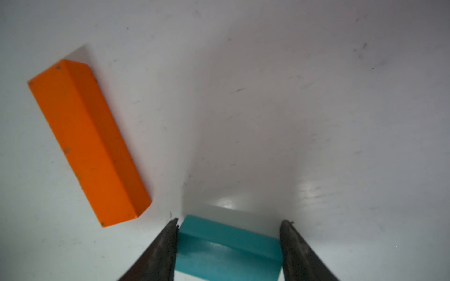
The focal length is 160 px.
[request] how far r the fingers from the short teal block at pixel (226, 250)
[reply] My estimate: 1.3 centimeters.
